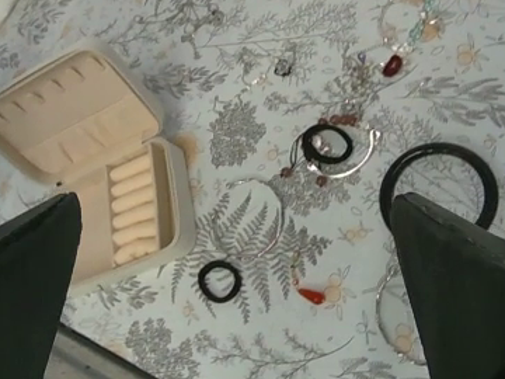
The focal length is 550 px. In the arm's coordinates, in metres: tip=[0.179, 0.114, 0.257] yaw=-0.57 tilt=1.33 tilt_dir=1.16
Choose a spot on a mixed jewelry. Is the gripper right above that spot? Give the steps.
Mixed jewelry: at (347, 124)
Where the gripper would land: (452, 295)
Error right in the picture ≈ -0.058 m
Error up in the picture ≈ 0.130 m
Picture right, in the arm's axes = (cos(yaw), sin(yaw)) = (cos(-0.57), sin(-0.57)) = (0.842, -0.540)
Picture up, in the arm's axes = (-sin(yaw), cos(yaw)) = (0.540, 0.842)
Move = error right × picture right + error up × picture up = -0.058 × (0.842, -0.540) + 0.130 × (0.540, 0.842) = (0.021, 0.141) m
Goal = tip + move = (0.179, 0.114) + (0.021, 0.141) = (0.200, 0.255) m
Length of the move = √(0.021² + 0.141²) = 0.143 m
Lined up (within 0.02 m)? 0.143 ≥ 0.02, so no
